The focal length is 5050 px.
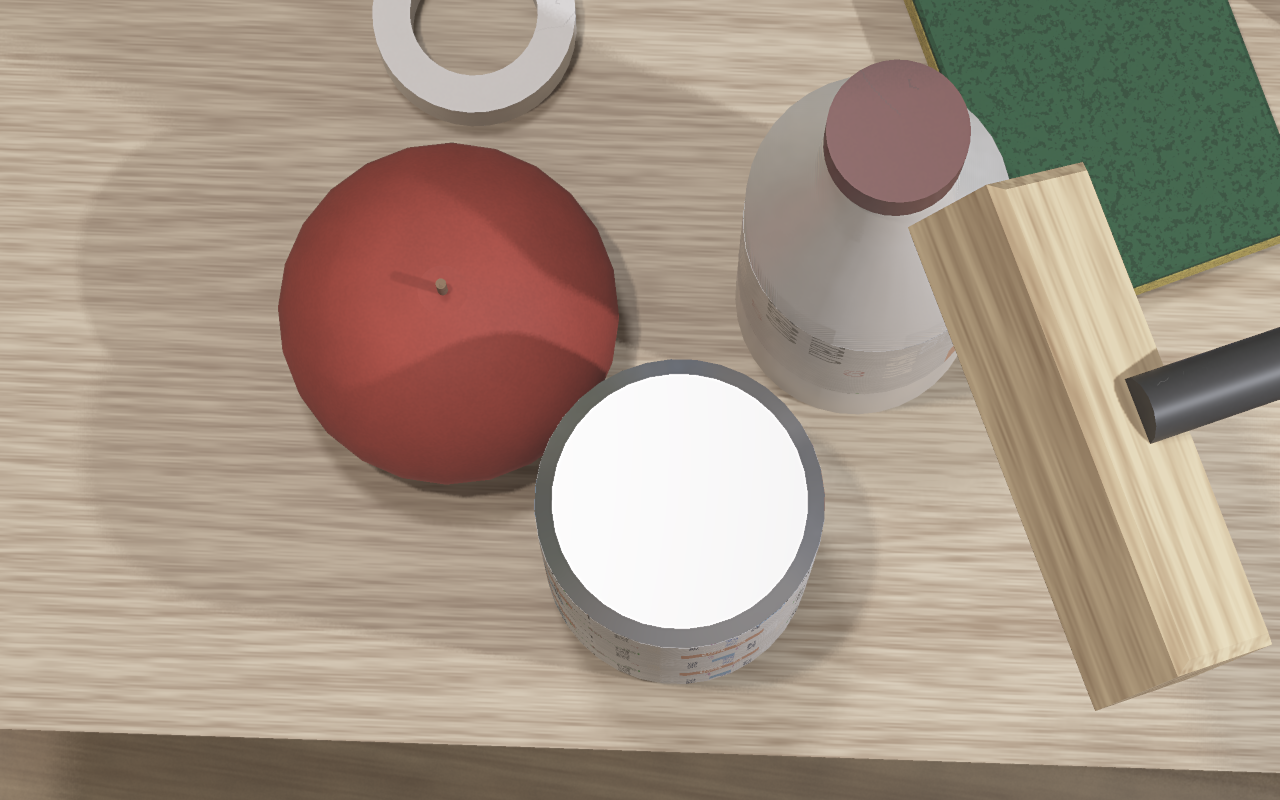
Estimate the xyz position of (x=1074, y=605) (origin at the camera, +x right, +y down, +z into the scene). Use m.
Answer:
(0.075, 0.035, 0.868)

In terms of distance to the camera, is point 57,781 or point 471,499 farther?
point 57,781

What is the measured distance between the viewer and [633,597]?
3.743 ft

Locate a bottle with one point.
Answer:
[850, 238]

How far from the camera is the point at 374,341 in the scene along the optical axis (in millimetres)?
1198

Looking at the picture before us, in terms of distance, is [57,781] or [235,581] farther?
[57,781]

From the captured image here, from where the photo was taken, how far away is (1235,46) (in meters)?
1.256

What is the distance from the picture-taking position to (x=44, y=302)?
127.3cm

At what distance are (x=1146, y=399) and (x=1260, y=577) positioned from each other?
410 millimetres

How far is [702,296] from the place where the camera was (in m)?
1.273

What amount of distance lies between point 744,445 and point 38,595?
214mm

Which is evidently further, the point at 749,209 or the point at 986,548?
the point at 986,548

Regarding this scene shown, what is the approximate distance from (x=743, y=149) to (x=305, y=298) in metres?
0.132

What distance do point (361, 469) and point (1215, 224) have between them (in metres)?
0.221

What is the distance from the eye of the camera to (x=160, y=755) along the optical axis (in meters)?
2.012

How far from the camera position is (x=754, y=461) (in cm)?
114.5

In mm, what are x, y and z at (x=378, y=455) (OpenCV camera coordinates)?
(-63, 13, 1219)

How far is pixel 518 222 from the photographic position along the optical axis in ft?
3.951
